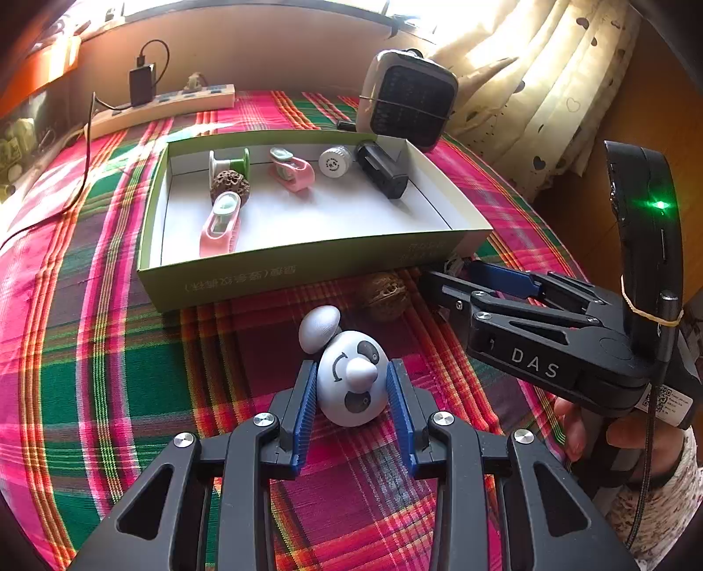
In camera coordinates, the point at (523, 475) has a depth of 4.8 cm.
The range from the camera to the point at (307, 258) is 13.5 cm.
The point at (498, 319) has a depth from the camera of 9.9 cm.
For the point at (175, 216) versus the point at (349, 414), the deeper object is the point at (175, 216).
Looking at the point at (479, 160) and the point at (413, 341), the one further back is the point at (479, 160).
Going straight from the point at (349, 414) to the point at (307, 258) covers 7.8 cm.
